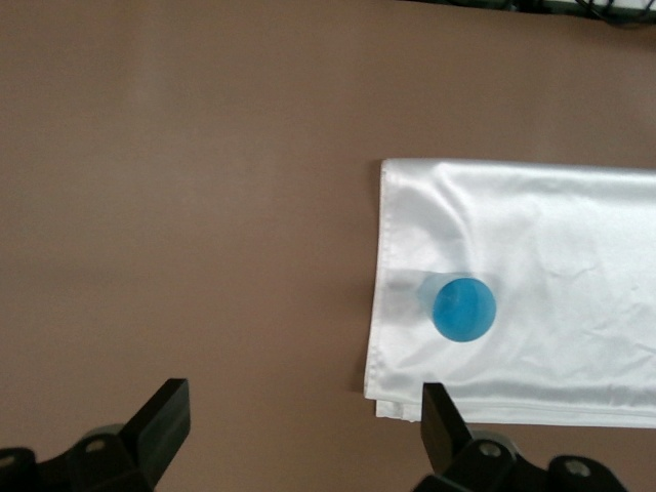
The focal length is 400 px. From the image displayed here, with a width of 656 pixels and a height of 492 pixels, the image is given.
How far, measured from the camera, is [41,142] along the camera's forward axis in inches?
19.52

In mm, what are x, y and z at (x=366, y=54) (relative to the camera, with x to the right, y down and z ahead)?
(44, -247, 499)

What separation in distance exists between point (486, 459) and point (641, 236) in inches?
22.60

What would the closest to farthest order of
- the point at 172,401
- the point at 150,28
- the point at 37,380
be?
the point at 172,401, the point at 150,28, the point at 37,380

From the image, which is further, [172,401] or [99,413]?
[99,413]

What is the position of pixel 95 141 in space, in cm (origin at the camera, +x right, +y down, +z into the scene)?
(-29.8, -13.7, 49.8)

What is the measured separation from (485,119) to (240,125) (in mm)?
315

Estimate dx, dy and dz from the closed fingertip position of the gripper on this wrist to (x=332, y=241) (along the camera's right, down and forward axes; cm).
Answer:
(1.2, -7.4, 35.5)

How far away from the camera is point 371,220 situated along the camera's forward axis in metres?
0.519

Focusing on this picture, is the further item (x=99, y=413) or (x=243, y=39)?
(x=99, y=413)

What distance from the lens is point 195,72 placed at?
494 millimetres

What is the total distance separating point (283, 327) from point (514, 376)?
32.0 cm

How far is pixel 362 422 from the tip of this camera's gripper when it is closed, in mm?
423

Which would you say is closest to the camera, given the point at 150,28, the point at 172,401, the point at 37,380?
the point at 172,401

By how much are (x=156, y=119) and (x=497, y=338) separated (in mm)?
530

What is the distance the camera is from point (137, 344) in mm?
524

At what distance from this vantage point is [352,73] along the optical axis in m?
0.501

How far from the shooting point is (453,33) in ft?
1.642

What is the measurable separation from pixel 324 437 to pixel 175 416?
0.456 meters

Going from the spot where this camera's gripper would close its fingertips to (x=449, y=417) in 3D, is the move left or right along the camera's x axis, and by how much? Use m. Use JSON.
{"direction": "right", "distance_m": 0.047}

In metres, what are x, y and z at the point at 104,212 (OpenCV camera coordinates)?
(-0.292, -0.049, 0.507)

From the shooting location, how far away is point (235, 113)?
1.642 feet

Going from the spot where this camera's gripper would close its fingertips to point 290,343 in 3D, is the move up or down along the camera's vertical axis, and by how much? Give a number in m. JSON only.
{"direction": "down", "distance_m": 0.063}

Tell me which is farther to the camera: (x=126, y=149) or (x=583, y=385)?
(x=583, y=385)

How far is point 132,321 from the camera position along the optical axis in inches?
20.52

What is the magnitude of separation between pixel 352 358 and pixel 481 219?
0.821 feet

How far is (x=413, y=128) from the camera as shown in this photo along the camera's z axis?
50.9cm
